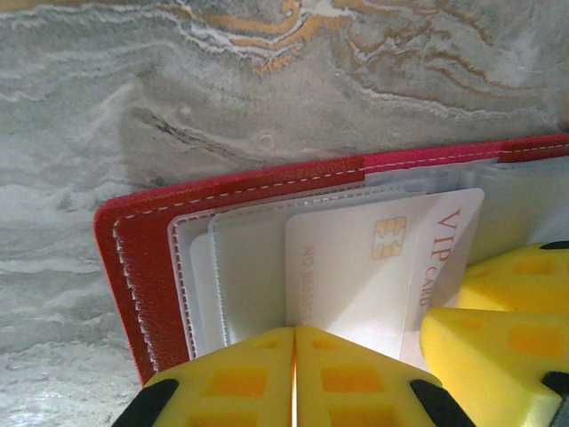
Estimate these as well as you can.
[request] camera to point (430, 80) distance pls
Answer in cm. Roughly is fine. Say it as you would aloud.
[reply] eight centimetres
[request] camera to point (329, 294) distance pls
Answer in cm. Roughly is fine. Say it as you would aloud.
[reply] nine centimetres
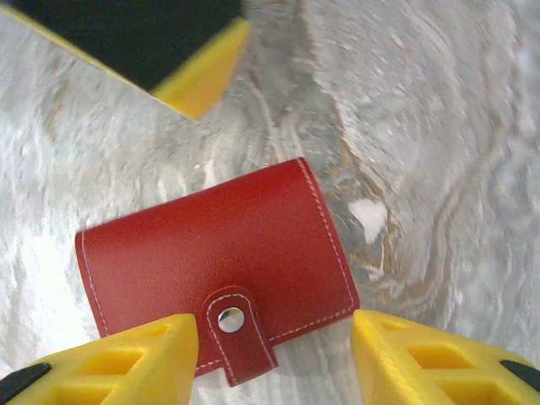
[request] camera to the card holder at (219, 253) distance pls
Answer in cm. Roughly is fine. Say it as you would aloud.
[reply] fourteen centimetres
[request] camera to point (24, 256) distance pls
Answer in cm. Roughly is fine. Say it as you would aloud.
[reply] fifteen centimetres
